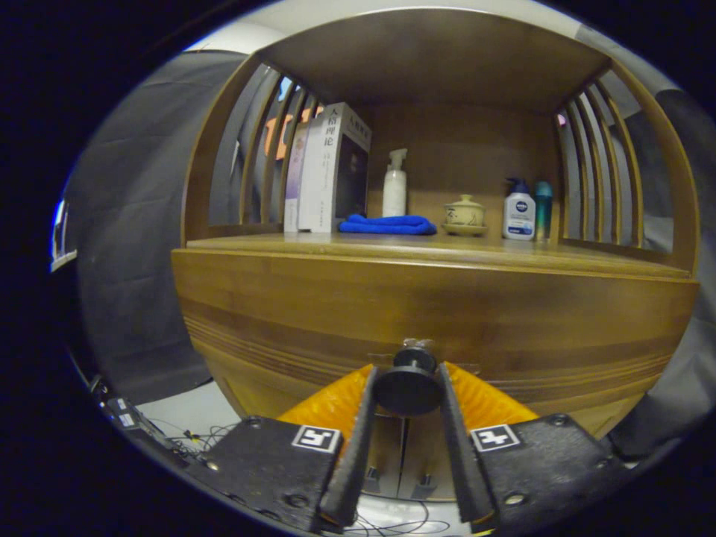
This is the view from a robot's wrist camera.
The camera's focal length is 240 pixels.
Input: Please identify which of the white pump bottle @ column 395, row 184 and the lidded ceramic cup @ column 465, row 215 is nearest the camera. Tell me briefly.
Output: The lidded ceramic cup is the nearer one.
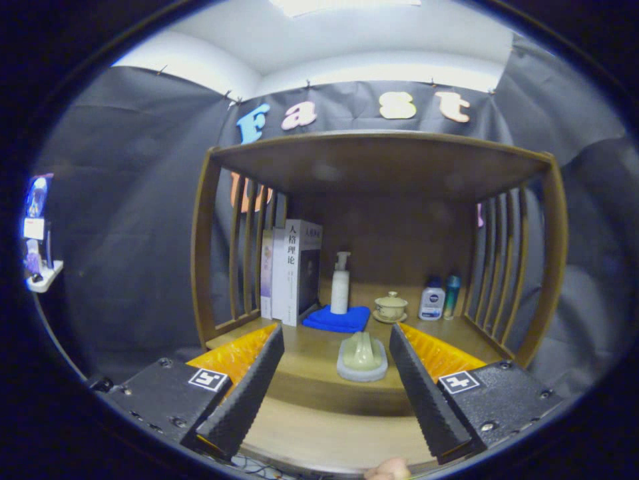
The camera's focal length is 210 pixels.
Input: Please identify which of the saucer @ column 391, row 319 and the white pump bottle @ column 340, row 283 is nearest the camera. Tell me briefly.
Output: The saucer is the nearer one.
